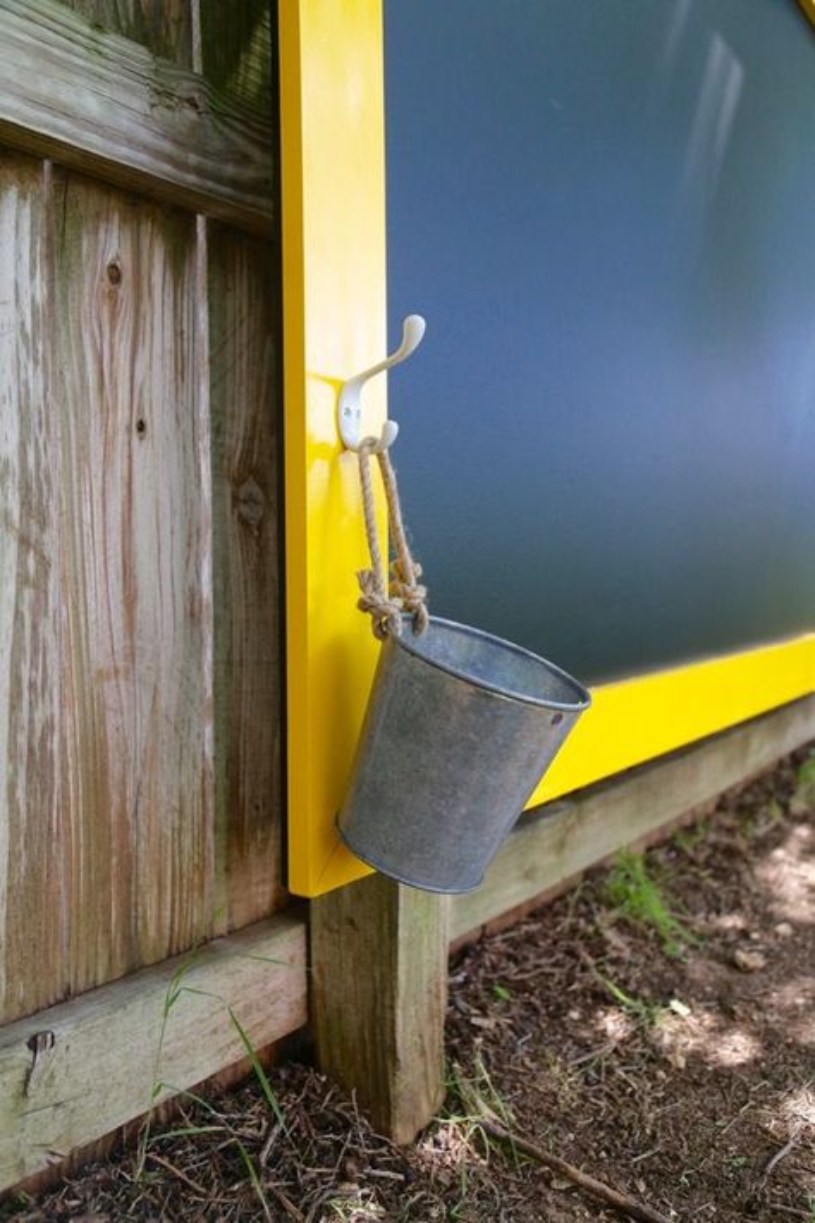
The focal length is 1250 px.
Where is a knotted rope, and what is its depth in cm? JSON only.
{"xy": [403, 570], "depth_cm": 90.8}
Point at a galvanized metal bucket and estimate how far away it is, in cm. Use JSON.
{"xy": [451, 754], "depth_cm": 84.2}
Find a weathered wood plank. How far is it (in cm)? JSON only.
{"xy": [133, 589], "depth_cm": 91.0}
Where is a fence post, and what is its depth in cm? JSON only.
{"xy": [380, 1000], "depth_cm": 104.0}
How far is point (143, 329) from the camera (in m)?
0.906
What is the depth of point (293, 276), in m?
0.912
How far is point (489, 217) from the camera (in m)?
1.128
